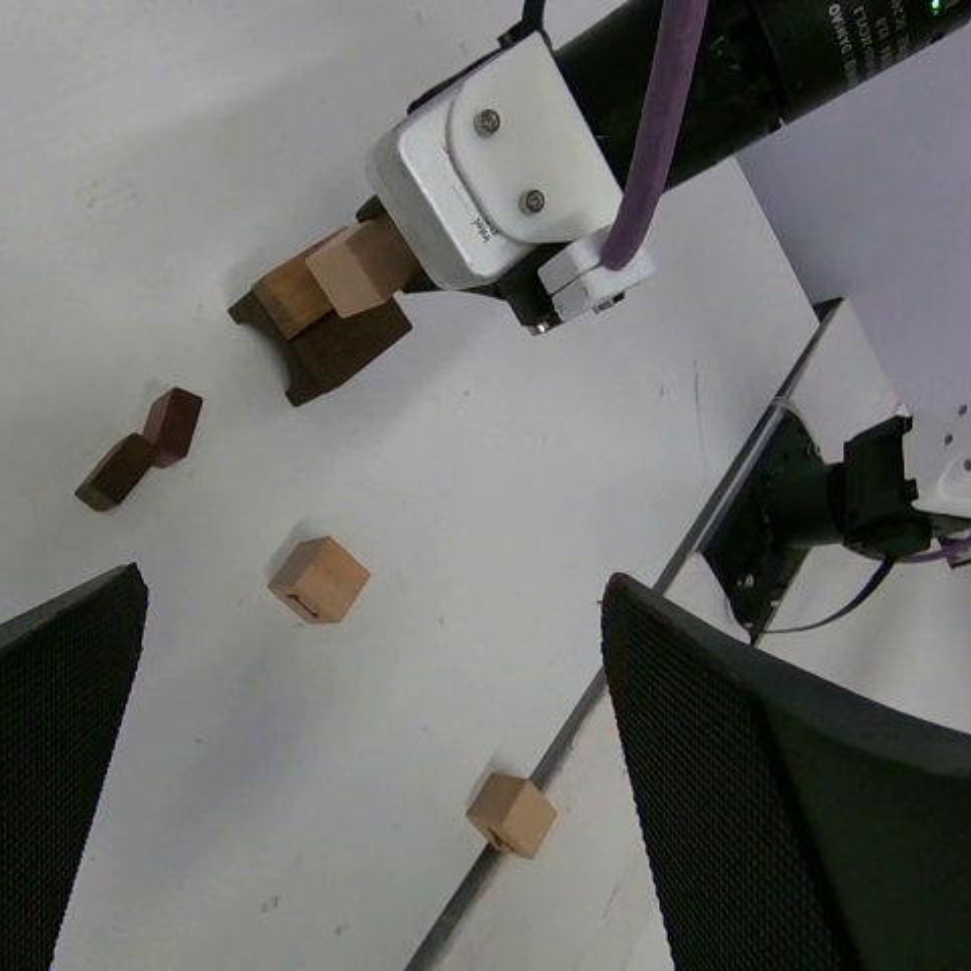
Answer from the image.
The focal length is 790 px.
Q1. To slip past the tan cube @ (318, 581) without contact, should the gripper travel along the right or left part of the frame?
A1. right

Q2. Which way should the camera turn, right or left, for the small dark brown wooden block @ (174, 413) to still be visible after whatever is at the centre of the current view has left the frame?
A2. left

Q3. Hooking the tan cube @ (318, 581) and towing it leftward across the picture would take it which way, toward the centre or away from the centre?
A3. away from the centre

